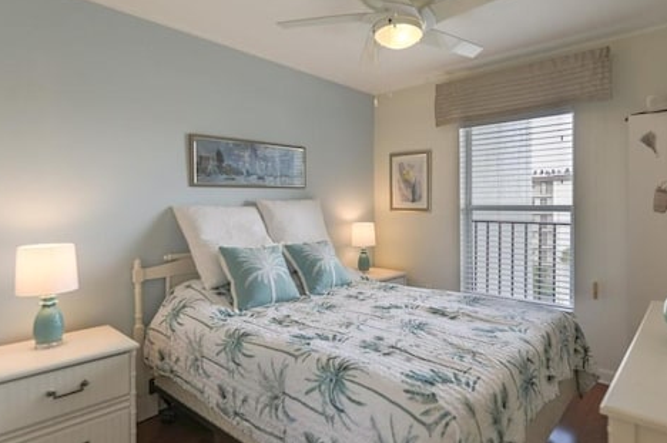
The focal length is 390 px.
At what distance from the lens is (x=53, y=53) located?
7.72 ft

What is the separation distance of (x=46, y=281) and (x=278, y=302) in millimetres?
1132

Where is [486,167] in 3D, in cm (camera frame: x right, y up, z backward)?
(138, 49, -336)

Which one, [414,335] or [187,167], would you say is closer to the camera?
[414,335]

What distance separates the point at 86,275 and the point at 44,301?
1.11ft

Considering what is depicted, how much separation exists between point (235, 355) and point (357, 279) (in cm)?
134

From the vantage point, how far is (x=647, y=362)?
1.00 metres

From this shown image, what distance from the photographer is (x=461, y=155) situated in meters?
3.50

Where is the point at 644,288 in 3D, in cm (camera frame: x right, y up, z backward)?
(196, -42, -227)

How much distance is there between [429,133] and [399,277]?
1428mm

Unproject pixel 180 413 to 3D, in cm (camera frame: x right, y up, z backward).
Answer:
(-91, -116, -258)

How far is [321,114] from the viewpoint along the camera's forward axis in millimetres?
3717

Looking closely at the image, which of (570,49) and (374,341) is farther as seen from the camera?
(570,49)

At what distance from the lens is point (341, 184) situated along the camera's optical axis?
390 cm

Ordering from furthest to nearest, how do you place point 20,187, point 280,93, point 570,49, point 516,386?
point 280,93
point 570,49
point 20,187
point 516,386

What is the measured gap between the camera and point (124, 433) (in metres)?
2.14

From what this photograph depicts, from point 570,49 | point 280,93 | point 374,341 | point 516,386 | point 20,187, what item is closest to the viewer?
point 516,386

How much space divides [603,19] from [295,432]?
2975 mm

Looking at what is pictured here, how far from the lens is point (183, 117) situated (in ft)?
9.38

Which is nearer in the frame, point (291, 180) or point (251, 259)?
point (251, 259)

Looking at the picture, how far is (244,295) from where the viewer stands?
7.96 ft

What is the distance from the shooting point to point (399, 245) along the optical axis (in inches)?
159

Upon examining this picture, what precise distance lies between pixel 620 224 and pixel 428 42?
189 cm
